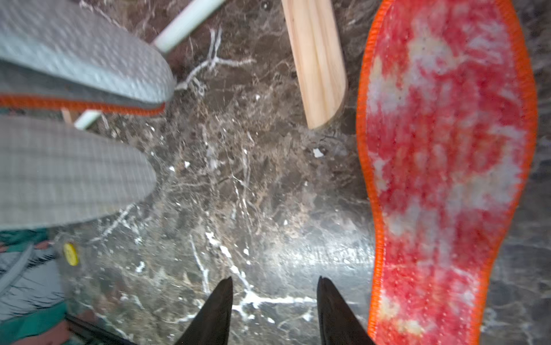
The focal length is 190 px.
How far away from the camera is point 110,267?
1.179 ft

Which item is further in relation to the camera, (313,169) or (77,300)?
(77,300)

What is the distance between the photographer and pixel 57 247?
1.667 ft

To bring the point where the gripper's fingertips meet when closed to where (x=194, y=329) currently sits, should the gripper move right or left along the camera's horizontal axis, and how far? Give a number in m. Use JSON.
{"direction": "left", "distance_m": 0.026}

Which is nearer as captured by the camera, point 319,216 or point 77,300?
point 319,216

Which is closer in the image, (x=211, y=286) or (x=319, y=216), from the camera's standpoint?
(x=319, y=216)

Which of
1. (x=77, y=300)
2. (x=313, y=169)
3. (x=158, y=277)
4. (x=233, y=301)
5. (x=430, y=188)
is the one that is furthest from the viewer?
(x=77, y=300)

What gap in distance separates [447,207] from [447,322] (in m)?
0.065

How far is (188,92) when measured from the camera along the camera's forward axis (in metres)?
0.202

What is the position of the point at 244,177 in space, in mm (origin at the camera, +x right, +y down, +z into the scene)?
(-26, 0, 181)

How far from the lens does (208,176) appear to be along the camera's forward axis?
20.4 cm

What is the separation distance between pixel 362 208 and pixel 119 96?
19.2cm

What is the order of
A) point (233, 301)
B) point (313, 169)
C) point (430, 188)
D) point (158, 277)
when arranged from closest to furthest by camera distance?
point (430, 188), point (313, 169), point (233, 301), point (158, 277)

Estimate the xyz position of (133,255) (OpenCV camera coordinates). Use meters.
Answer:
(-0.222, 0.116, 0.308)

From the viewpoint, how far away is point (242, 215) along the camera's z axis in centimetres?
18.9

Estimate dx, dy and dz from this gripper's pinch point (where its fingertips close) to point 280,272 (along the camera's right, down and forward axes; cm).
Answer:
(0.6, 3.0, 8.1)

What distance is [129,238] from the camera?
1.012 ft

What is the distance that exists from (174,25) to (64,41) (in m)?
0.082

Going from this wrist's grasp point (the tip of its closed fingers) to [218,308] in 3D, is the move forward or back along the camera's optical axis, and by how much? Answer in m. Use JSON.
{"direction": "back", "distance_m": 0.023}

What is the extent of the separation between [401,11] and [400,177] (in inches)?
3.34

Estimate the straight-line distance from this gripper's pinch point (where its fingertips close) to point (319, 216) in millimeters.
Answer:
70

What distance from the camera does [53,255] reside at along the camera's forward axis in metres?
0.564

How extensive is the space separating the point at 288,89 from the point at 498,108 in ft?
0.384

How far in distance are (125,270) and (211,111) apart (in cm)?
31.8

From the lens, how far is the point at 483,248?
0.101 meters

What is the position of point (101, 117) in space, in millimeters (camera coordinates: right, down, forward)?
(-266, -87, 299)

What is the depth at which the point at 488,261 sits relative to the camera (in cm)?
10.1
